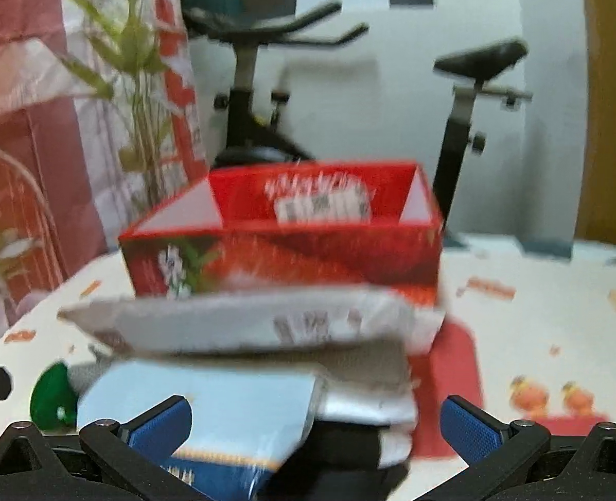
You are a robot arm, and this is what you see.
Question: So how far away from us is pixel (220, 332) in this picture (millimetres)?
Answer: approx. 262mm

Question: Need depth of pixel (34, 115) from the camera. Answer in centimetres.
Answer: approx. 47.8cm

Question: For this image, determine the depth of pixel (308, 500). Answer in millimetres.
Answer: approx. 202mm

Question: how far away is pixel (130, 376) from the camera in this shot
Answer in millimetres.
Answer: approx. 258mm

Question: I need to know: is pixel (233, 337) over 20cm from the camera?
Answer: yes

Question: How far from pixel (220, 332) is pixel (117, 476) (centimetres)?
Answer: approx. 19.8cm

